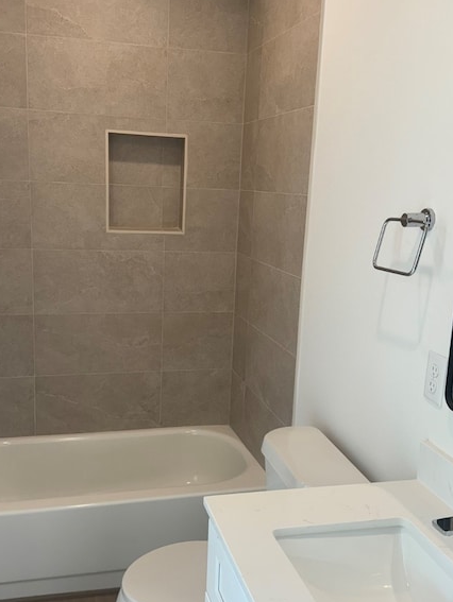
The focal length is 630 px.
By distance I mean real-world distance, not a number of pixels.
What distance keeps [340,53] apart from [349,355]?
0.93 meters

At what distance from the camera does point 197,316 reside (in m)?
3.03

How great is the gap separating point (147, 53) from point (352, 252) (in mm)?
1446

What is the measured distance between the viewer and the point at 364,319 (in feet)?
5.95

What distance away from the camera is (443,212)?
1444mm

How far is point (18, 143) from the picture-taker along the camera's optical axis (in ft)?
8.67

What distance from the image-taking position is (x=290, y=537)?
129 centimetres

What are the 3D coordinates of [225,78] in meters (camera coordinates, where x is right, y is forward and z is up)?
(0.00, 2.84, 1.01)

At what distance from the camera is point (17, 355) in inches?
111

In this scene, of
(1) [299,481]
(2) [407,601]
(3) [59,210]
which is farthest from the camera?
(3) [59,210]

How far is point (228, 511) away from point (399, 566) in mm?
387

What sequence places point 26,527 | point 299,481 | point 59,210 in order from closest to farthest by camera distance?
point 299,481, point 26,527, point 59,210

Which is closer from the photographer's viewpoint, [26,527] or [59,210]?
[26,527]

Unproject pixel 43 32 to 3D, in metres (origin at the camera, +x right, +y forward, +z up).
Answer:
(-0.76, 2.59, 1.11)

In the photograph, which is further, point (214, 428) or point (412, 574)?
point (214, 428)

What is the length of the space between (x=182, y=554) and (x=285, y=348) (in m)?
0.84

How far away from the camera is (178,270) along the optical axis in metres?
2.96

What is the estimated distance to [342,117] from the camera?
194 centimetres

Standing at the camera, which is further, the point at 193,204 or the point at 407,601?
the point at 193,204

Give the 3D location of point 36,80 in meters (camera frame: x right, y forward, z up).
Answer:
(-0.80, 2.62, 0.93)

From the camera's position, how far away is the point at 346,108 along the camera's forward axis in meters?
1.92

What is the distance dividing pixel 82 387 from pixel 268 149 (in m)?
1.39

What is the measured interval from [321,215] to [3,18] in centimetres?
156
